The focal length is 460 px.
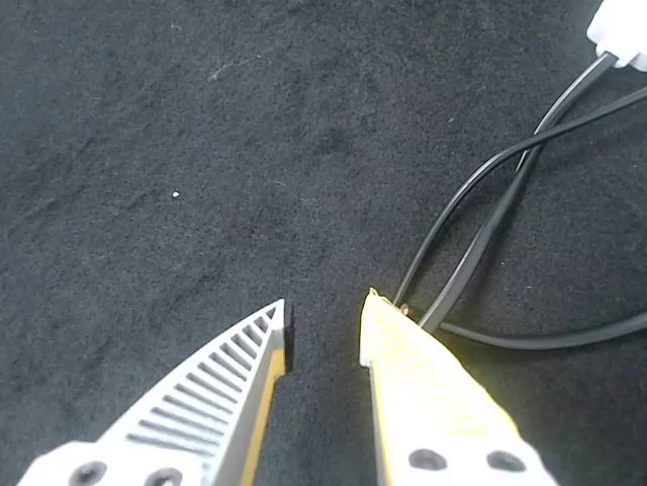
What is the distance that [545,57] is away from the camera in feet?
0.554

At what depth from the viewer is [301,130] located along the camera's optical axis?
17.1 centimetres

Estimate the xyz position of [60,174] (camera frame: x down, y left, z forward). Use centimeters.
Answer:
(-2.4, 9.6, 17.6)

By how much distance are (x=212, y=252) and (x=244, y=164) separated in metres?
0.035

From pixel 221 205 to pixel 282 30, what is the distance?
0.247ft

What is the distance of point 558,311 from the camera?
0.145m

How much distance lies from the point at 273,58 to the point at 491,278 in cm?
11.5

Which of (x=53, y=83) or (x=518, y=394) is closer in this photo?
(x=518, y=394)

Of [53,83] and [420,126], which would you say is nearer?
[420,126]

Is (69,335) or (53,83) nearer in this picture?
(69,335)

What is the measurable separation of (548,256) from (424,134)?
0.193 feet

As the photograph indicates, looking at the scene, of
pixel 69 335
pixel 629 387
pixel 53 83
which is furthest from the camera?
pixel 53 83

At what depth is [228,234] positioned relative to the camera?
16.3 cm

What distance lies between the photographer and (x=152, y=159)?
174 mm

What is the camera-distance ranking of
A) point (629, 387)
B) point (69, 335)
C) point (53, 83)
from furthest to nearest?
point (53, 83), point (69, 335), point (629, 387)

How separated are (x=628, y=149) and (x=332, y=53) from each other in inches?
4.34

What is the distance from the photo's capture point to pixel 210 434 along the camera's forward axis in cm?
8.5

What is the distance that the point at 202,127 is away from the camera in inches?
6.90

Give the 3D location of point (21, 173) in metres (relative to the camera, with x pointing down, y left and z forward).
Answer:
(-0.025, 0.112, 0.178)

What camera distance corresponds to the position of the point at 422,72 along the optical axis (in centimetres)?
17.2

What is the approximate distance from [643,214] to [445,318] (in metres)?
0.074

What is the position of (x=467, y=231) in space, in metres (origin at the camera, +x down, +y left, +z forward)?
(-0.002, -0.052, 0.155)

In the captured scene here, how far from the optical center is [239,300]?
15.7cm
